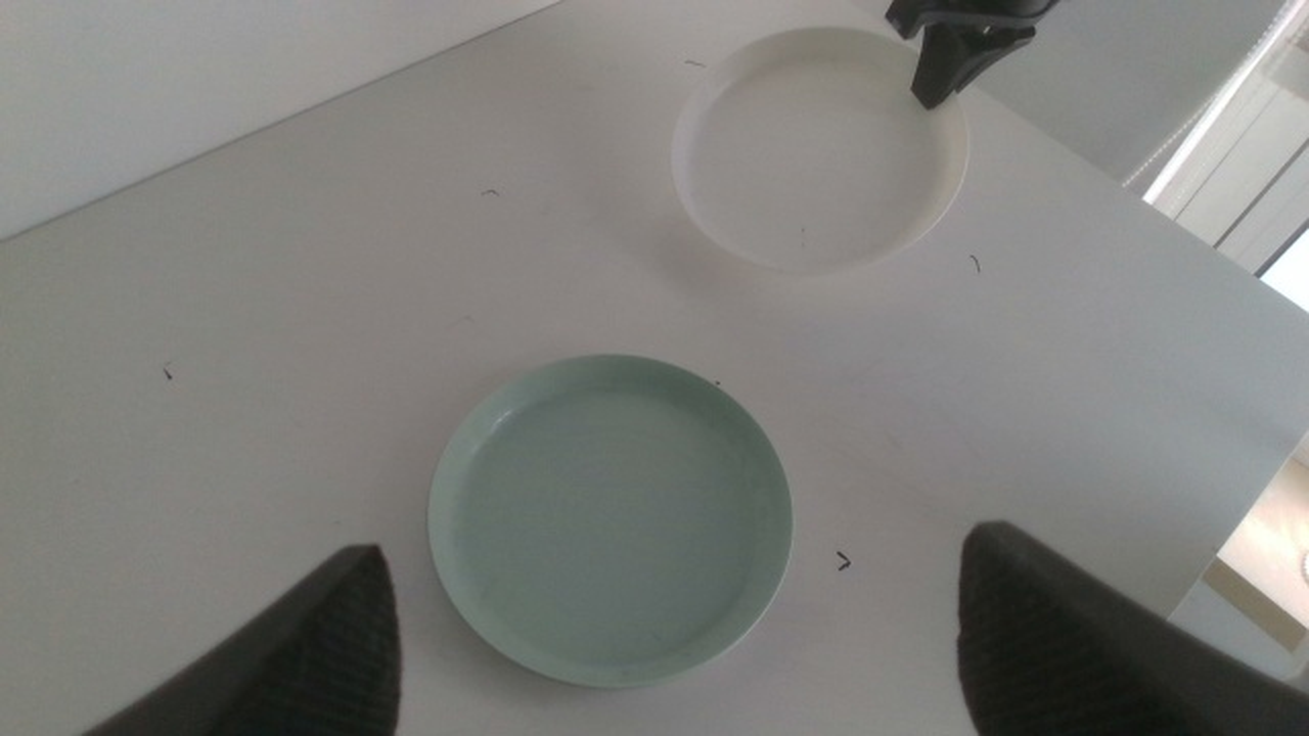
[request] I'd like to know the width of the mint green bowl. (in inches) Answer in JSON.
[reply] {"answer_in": 7.7}
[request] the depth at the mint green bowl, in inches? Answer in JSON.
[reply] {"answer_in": 20.3}
